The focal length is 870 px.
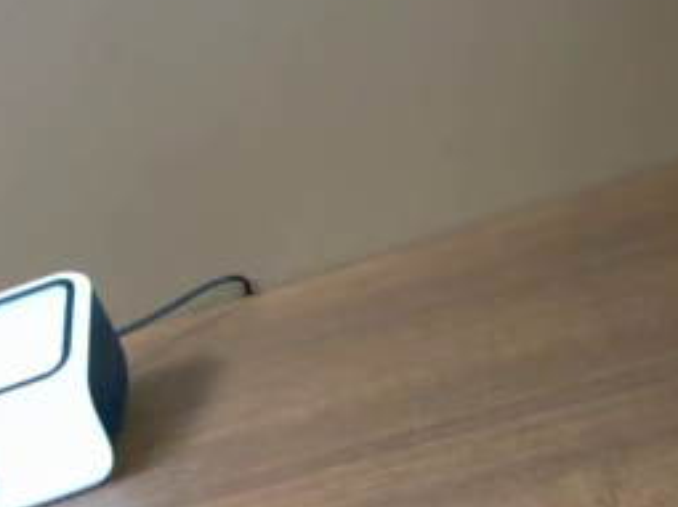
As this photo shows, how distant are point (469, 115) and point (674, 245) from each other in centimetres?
16.9

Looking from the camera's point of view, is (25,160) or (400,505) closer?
(400,505)

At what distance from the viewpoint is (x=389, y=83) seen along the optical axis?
1.913ft

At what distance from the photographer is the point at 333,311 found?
0.575 meters

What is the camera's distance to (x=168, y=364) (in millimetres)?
593

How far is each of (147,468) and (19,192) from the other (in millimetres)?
242

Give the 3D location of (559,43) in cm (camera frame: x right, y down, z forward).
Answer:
(14.8, -14.1, 56.9)

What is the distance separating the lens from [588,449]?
0.370m

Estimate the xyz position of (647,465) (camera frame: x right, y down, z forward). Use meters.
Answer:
(0.129, 0.089, 0.349)

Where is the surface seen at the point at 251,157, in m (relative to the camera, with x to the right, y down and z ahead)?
(-0.060, -0.067, 0.608)

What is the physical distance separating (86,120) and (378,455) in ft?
1.052

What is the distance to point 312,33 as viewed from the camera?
22.42 inches

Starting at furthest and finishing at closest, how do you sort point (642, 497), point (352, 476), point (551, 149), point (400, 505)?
1. point (551, 149)
2. point (352, 476)
3. point (400, 505)
4. point (642, 497)

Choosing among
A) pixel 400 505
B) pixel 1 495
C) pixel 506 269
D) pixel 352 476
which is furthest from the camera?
pixel 506 269

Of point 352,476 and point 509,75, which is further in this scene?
point 509,75

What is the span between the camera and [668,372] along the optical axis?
0.397 m

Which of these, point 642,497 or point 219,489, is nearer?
point 642,497

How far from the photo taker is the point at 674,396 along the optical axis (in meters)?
0.382

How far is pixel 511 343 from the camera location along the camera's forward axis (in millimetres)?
468

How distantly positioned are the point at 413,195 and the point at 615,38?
0.174 metres

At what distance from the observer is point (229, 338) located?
59.8 centimetres

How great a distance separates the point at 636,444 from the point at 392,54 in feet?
1.035

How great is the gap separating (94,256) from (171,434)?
184mm
